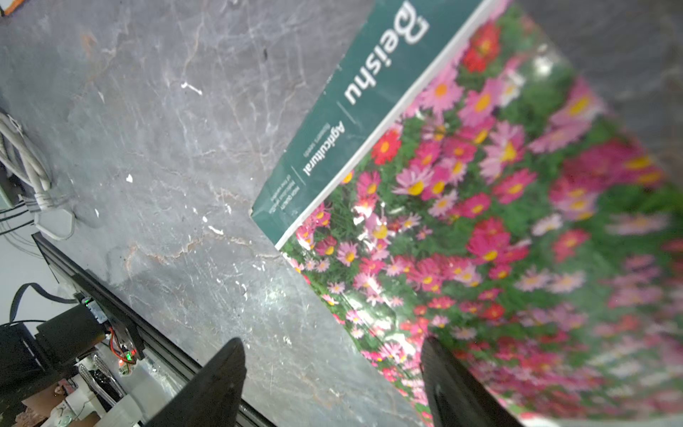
required end effector move to reach the flower-field packet located at x=480, y=204 (metres; count right and up and forward as positive)	0.04, 0.06, 0.00
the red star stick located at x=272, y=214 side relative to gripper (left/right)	not found
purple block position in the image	not found
